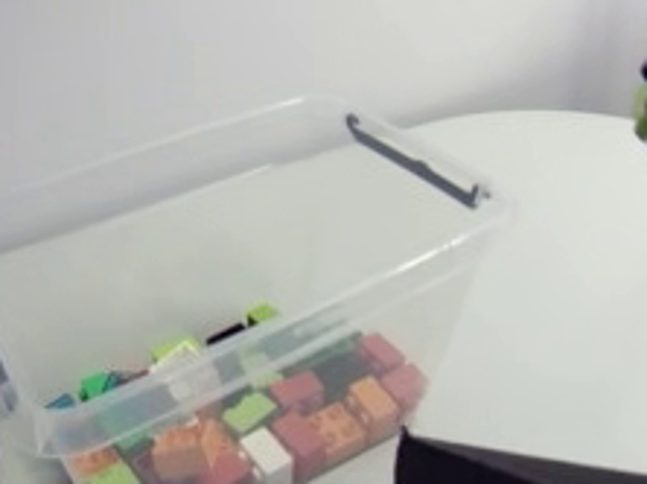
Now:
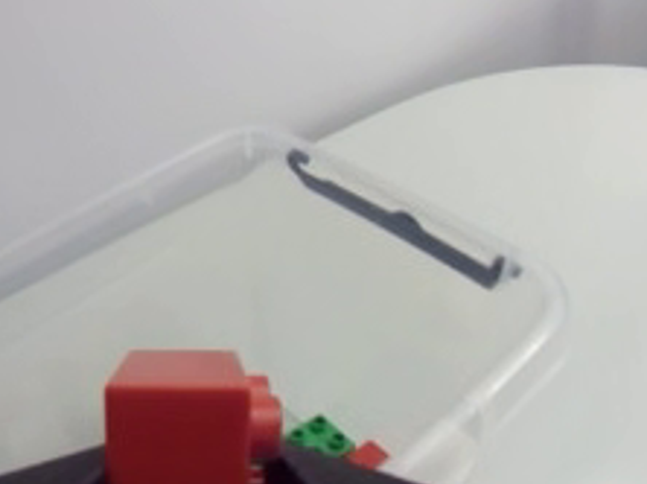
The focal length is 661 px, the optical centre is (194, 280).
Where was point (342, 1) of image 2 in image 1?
[394, 30]
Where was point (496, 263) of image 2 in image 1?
[474, 189]
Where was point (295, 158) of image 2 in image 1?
[351, 120]
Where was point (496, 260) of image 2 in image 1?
[474, 187]
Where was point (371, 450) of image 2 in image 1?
[383, 342]
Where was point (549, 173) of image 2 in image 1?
[547, 186]
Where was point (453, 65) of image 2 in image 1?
[481, 96]
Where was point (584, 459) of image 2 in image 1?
[546, 382]
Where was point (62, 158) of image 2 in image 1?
[160, 121]
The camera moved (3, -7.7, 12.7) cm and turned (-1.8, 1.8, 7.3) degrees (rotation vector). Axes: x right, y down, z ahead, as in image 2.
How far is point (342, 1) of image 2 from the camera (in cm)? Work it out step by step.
Match in image 1: (394, 30)
Lens distortion: too large to triangulate
Depth ~ 58.9 cm
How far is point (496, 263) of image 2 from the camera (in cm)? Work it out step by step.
Match in image 1: (474, 189)
Lens distortion: too large to triangulate
Depth ~ 22.5 cm
